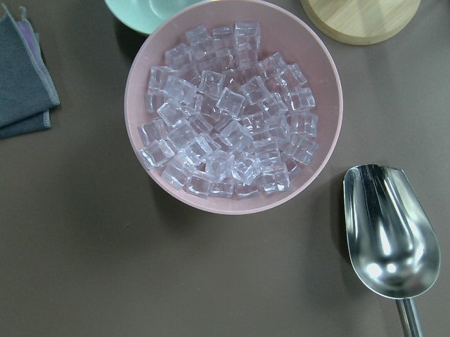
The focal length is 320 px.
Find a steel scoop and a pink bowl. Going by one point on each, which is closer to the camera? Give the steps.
Steel scoop: pixel (394, 252), depth ≈ 36.4 cm
Pink bowl: pixel (286, 34), depth ≈ 32.0 cm
Comparison: 32.0 < 36.4
Closer: pink bowl
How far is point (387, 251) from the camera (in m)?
0.364
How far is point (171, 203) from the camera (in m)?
0.392
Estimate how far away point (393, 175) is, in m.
0.370
